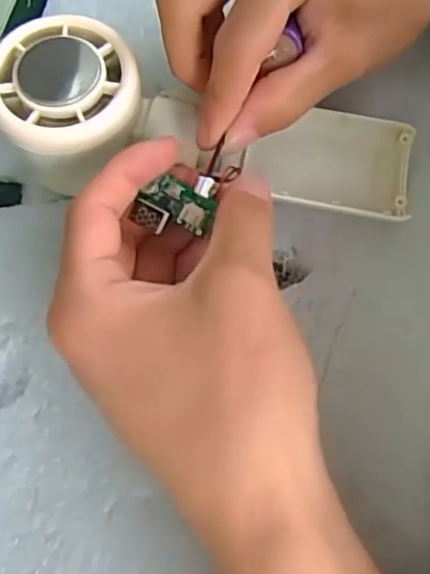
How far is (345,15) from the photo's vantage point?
202 millimetres

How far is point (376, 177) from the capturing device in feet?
0.801

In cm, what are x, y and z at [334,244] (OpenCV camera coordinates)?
(5.0, -1.9, 25.5)

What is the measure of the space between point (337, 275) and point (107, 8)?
170 mm

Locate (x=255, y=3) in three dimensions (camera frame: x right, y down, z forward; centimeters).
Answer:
(1.3, -9.3, 19.0)

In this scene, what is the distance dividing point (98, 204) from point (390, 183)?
11.6 centimetres

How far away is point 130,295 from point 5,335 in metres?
0.088

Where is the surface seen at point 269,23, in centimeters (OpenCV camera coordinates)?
(1.8, -8.8, 19.4)

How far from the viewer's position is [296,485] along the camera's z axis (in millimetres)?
168

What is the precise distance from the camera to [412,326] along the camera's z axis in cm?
24.5

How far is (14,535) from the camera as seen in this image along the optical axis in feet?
0.784

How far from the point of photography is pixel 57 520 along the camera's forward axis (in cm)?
24.0

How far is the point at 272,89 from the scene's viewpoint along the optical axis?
20.9cm

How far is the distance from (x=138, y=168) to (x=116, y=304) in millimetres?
52

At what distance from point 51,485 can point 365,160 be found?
0.168m

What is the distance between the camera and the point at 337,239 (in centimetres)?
25.5

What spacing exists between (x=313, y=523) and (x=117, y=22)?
231 mm

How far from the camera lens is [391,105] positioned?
26.7 centimetres
